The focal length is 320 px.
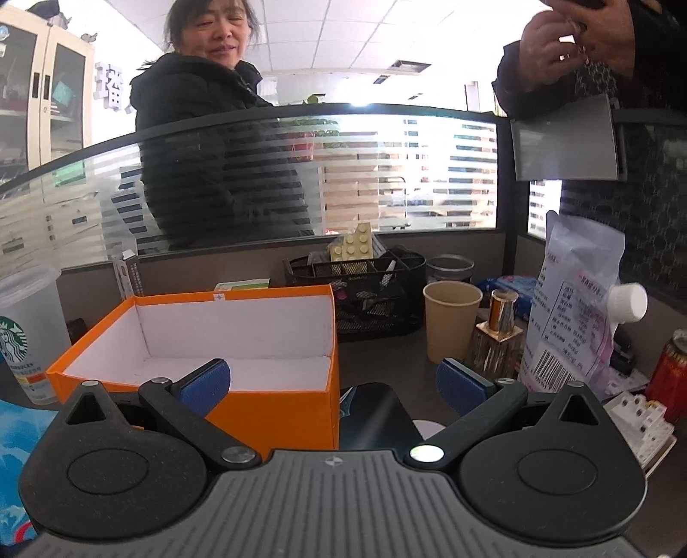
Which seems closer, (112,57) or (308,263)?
(308,263)

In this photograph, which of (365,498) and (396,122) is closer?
(365,498)

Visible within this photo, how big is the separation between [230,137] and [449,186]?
38.5 cm

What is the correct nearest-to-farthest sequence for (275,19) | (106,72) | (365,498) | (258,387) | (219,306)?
(365,498) < (258,387) < (219,306) < (106,72) < (275,19)

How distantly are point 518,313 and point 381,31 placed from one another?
3.78 meters

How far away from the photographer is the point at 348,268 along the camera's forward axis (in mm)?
506

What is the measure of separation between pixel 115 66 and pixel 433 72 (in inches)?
178.60

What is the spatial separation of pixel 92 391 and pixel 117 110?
9.114ft

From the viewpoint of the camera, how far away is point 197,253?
513 millimetres

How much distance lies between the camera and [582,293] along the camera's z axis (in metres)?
0.16

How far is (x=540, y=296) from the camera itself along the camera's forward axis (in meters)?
0.21

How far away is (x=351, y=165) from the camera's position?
0.50 m

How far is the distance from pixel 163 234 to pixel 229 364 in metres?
0.26

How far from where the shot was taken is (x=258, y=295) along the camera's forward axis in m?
0.40

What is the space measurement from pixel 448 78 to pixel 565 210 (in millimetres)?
5484

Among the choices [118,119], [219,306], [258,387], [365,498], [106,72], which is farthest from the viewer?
[118,119]

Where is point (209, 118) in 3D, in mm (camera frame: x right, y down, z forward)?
(-195, -266, 437)

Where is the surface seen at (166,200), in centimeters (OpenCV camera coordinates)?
(-27.9, -14.4, 48.1)

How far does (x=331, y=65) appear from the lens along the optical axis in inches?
150.88

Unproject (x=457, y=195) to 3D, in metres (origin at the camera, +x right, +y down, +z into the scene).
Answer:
(0.229, -0.163, 0.535)

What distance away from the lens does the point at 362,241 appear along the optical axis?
522 millimetres

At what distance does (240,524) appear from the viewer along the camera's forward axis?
1.47 inches

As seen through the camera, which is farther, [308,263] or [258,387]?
[308,263]
